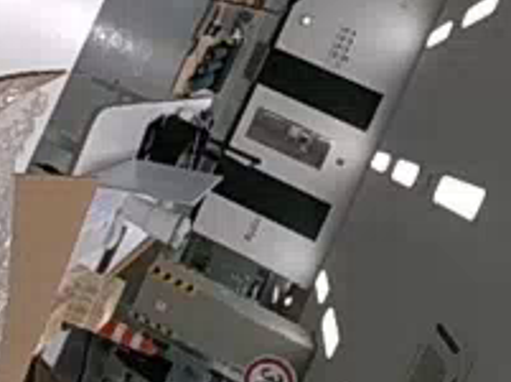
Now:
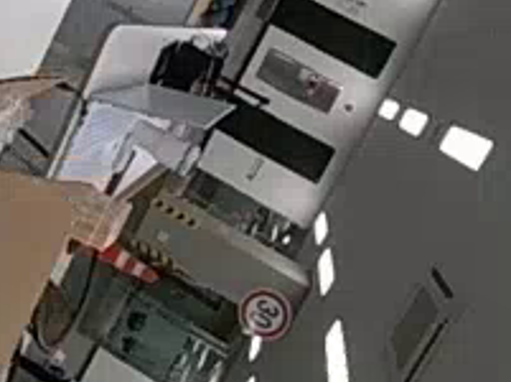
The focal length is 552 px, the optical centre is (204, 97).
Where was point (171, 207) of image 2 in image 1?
[168, 273]
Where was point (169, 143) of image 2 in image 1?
[158, 217]
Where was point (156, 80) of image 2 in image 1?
[143, 155]
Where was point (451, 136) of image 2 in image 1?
[443, 186]
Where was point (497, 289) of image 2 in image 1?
[503, 343]
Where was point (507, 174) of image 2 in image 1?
[500, 224]
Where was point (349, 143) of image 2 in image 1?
[344, 198]
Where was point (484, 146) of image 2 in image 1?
[477, 195]
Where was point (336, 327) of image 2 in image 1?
out of view
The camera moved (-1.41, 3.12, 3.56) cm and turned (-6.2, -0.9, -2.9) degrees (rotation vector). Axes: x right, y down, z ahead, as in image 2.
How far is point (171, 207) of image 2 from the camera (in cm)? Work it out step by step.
Match in image 1: (168, 273)
Lens distortion: small
Corrected for the turn = (168, 273) rotated by (6.2, 0.9, 2.9) degrees = (170, 207)
Parallax in x = 170 − 171 = -1 px, too small to triangulate
Estimated depth ≈ 844.1 cm
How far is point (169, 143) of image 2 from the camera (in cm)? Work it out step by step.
Match in image 1: (158, 217)
Lens distortion: small
Corrected for the turn = (158, 217) rotated by (6.2, 0.9, 2.9) degrees = (163, 153)
Parallax in y = 153 − 143 = 10 px
Pixels from centre = 153 − 97 = 56 px
Depth = (focal length × move down − pixels from centre × move ahead) ÷ parallax = (552 × 3.12 − 56 × 3.56) ÷ 10 = (1722.24 − 199.36) ÷ 10 = 1522.88 ÷ 10 = 152.3 cm
